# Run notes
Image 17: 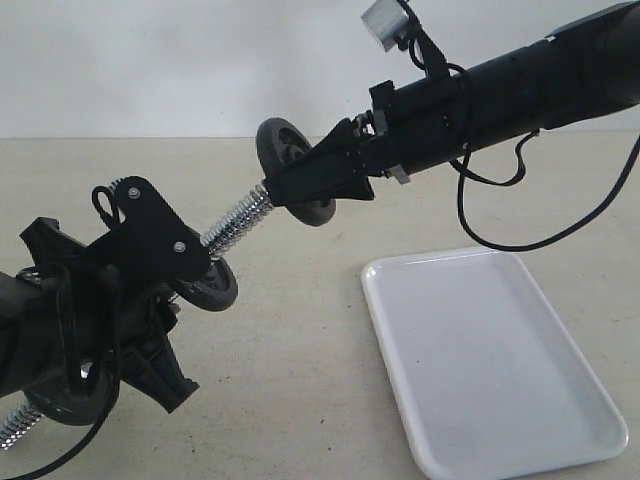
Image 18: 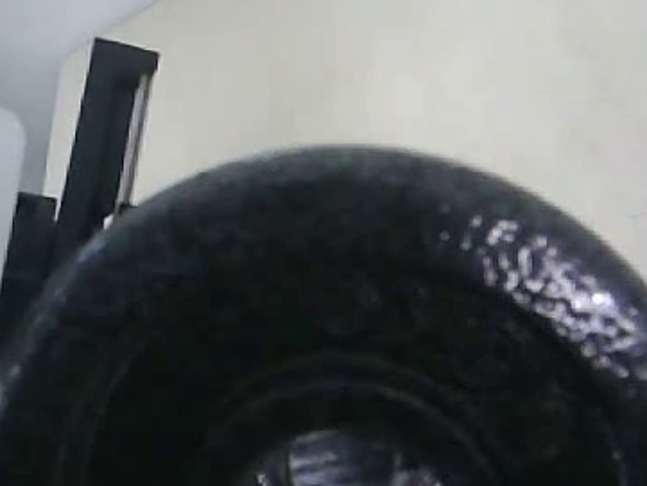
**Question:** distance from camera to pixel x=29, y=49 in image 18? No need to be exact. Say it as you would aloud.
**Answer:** Eighty-six centimetres

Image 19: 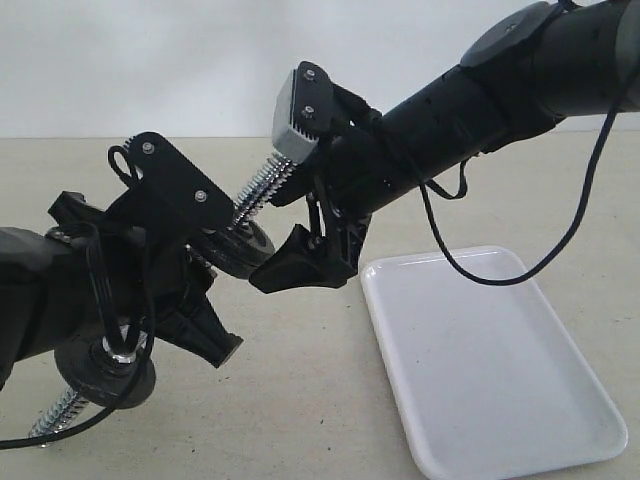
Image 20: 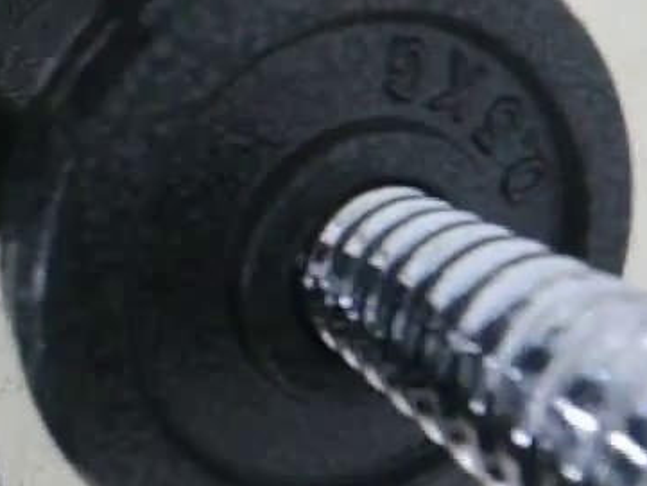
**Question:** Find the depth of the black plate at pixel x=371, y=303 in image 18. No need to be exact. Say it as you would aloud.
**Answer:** Nine centimetres

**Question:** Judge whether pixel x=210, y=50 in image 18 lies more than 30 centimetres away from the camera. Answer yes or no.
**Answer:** Yes

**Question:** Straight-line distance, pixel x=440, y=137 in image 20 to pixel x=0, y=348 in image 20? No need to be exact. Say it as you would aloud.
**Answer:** Twenty-two centimetres

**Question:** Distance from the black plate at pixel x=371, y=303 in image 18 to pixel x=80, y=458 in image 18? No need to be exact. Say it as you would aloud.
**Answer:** Three centimetres

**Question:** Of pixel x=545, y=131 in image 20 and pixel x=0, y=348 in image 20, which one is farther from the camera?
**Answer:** Pixel x=0, y=348 in image 20

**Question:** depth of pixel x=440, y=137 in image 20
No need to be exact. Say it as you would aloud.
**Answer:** Twelve centimetres

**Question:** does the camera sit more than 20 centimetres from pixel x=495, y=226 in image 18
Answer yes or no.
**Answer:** No

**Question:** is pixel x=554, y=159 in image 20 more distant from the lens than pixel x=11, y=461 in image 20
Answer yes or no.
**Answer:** Yes

